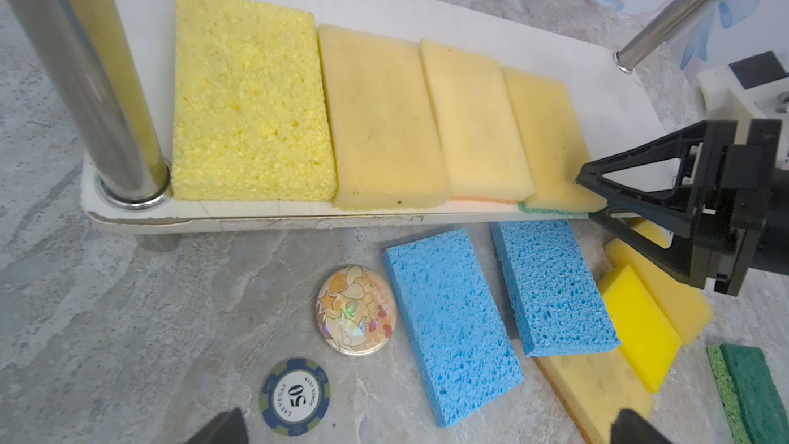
- In a mirrored, selfie-style preview of this shot, which way from the green sponge near (x=724, y=382) is the orange-yellow sponge near (x=253, y=132): left or right? Answer in JSON.
- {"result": "right"}
- When adding a border on one side to centre the orange-yellow sponge near (x=253, y=132), which side gets the border, left or right? Answer in JSON.
- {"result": "left"}
- The green sponge near (x=724, y=382) lands on which side, left or right, if the image is flipped top-to-bottom? Answer in JSON.
- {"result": "right"}
- Sorting objects by depth in ascending order, with depth measured from the camera, which comes first, the green sponge near (x=724, y=382) or the orange-yellow sponge near (x=253, y=132)? Answer in JSON.
- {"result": "the orange-yellow sponge"}
